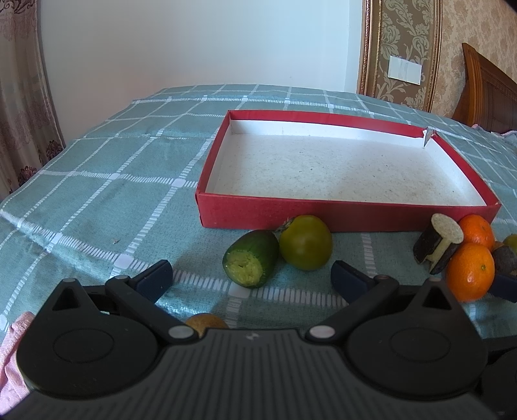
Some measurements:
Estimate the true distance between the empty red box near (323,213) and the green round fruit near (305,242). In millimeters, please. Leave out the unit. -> 33
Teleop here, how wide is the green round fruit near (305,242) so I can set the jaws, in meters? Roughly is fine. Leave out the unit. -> 0.03
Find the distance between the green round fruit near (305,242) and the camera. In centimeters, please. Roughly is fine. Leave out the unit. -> 14
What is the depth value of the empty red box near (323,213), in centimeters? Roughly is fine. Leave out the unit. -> 16
